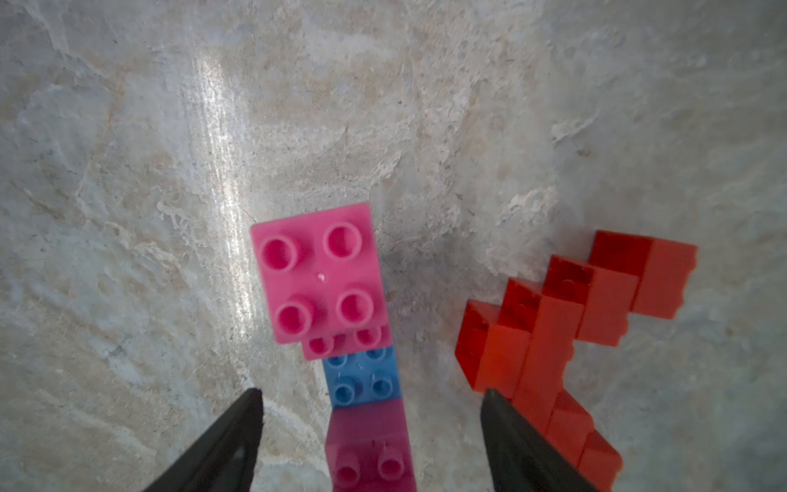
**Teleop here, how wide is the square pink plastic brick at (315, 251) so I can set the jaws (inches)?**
To fit around the square pink plastic brick at (315, 251), the fingers should spread 1.2 in.

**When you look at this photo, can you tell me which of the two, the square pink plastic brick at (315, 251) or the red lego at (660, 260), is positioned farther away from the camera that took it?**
Between the square pink plastic brick at (315, 251) and the red lego at (660, 260), the greater distance from the camera belongs to the red lego.

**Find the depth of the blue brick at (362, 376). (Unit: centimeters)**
The distance from the camera to the blue brick at (362, 376) is 11.8 cm.

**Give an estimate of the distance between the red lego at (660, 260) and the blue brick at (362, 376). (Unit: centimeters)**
From the red lego at (660, 260) to the blue brick at (362, 376) it is 13.7 cm.

